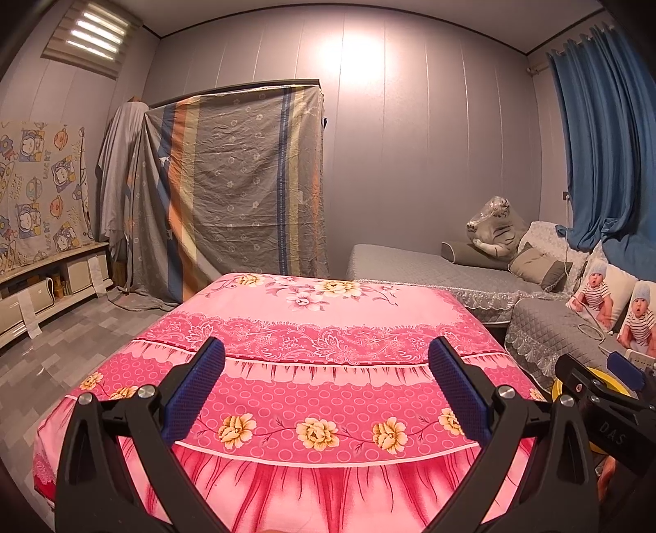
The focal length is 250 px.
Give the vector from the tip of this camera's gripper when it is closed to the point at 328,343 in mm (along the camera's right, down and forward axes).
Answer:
(0, 103, 306)

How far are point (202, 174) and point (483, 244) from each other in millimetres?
2237

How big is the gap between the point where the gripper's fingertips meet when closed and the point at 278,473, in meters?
0.178

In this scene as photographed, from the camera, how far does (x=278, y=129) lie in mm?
1444

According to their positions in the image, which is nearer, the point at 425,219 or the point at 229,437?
the point at 229,437

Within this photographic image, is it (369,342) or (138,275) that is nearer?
(369,342)

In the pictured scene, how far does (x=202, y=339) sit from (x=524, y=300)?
148.6cm

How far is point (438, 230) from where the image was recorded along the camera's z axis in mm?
2052

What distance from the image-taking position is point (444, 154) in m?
1.891

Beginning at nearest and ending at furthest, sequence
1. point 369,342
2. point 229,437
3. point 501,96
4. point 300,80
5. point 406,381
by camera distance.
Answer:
1. point 229,437
2. point 406,381
3. point 369,342
4. point 300,80
5. point 501,96

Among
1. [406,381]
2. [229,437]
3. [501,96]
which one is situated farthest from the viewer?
[501,96]

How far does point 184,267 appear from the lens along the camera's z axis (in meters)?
1.663

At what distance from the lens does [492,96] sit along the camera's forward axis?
1683 millimetres

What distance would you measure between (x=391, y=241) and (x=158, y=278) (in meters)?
1.978

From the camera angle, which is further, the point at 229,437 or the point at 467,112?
the point at 467,112

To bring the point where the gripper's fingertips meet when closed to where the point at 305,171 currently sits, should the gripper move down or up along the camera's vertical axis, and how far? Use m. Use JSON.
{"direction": "up", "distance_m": 0.632}

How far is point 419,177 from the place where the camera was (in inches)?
77.14

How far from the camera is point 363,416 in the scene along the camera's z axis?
26.5 cm

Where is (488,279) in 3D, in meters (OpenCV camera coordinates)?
(1.079, 0.092, 1.446)

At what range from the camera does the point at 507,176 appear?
6.158ft

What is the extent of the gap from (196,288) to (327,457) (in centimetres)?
176.4

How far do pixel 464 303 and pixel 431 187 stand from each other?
1.200 metres

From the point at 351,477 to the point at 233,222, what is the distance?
64.37 inches

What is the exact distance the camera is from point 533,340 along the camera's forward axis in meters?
0.885

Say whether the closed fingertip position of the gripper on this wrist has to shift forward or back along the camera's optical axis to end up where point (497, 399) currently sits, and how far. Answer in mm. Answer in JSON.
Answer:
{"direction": "back", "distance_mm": 75}

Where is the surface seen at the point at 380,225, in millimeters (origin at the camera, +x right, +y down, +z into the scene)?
(443, -345, 2086)
